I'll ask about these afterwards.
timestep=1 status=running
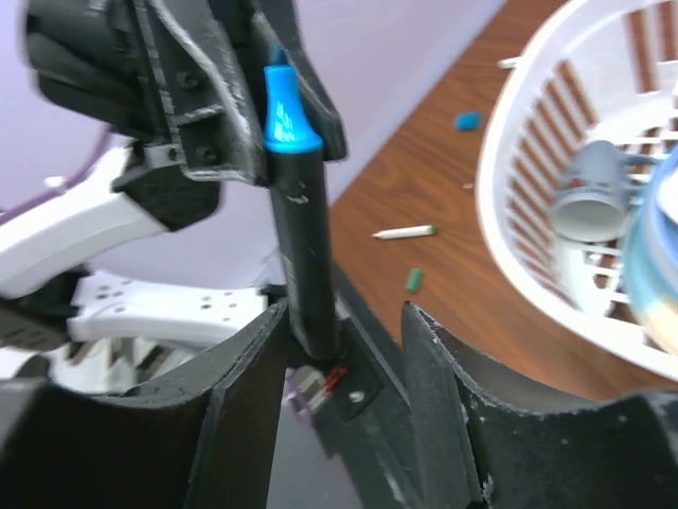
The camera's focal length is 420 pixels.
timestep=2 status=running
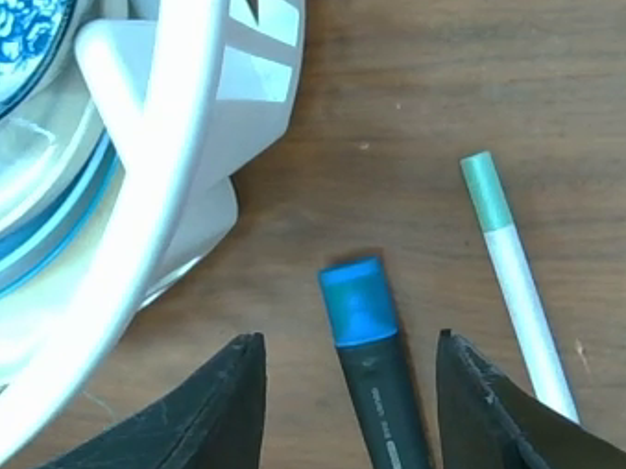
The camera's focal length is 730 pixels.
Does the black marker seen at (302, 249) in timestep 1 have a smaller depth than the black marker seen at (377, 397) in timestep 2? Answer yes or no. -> Yes
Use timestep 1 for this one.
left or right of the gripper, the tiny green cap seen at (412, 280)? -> Right
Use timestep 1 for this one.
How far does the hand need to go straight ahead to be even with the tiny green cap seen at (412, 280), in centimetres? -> Around 26 cm
